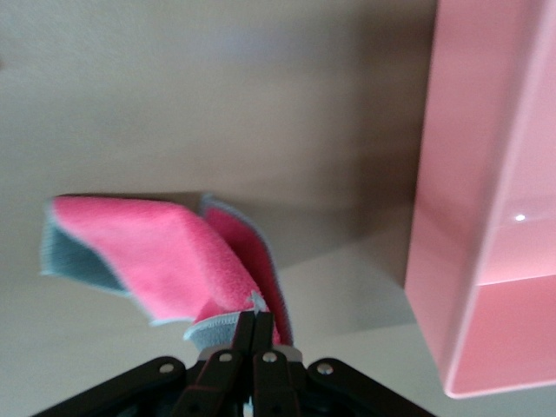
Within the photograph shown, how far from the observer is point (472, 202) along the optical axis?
0.189m

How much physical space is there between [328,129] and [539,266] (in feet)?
0.890

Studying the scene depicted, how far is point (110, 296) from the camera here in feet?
1.006

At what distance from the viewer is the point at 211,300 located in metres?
0.211

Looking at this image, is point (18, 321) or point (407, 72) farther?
point (18, 321)

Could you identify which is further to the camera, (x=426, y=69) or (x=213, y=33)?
(x=426, y=69)

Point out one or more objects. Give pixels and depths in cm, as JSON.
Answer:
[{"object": "cloth", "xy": [166, 252], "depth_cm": 26.7}]

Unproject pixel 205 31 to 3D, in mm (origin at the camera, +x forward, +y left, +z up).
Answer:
(208, 47, 111)

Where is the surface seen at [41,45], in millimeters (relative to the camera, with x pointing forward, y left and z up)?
(203, 146, 100)

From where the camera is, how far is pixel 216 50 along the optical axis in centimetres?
21.4

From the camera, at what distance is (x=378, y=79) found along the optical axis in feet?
0.763

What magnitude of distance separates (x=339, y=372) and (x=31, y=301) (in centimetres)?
31.2

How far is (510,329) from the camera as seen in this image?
11.81 inches

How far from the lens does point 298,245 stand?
0.298 m

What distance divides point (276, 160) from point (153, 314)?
0.601ft

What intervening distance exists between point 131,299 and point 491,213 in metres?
0.295

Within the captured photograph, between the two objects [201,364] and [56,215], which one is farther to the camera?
[56,215]

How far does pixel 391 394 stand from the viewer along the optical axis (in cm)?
9.8
